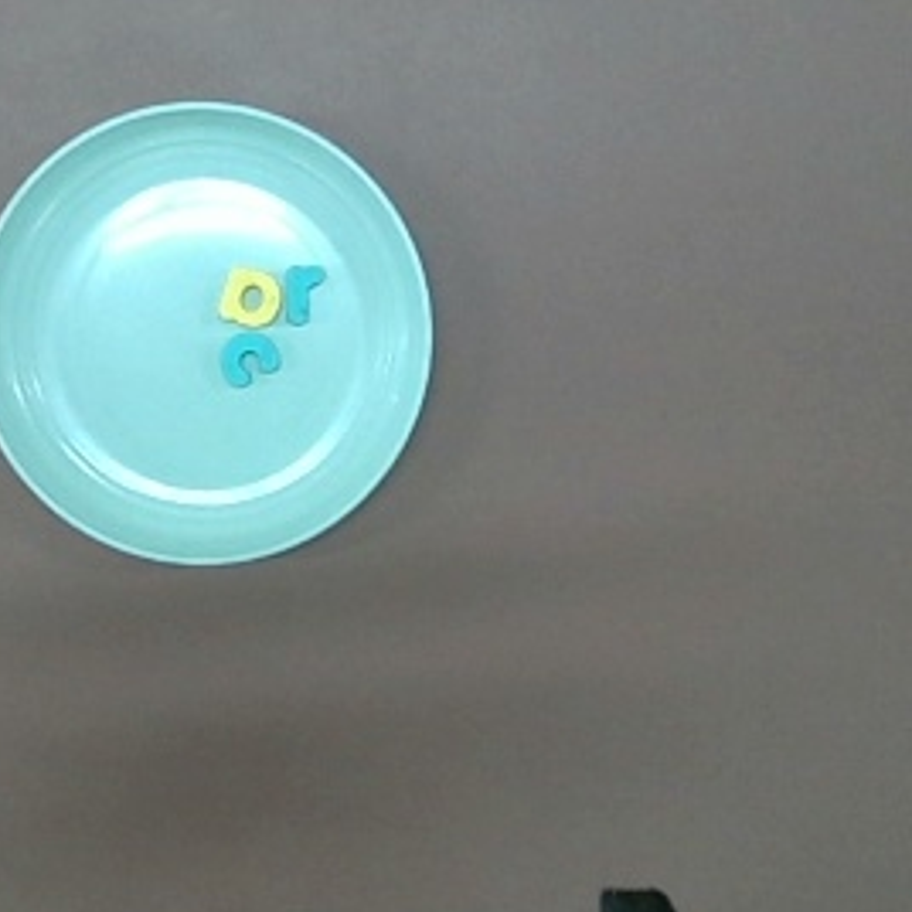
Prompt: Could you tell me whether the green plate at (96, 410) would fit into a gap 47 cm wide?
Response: Yes.

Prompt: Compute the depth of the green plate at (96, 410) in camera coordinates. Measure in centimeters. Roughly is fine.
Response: 59 cm.

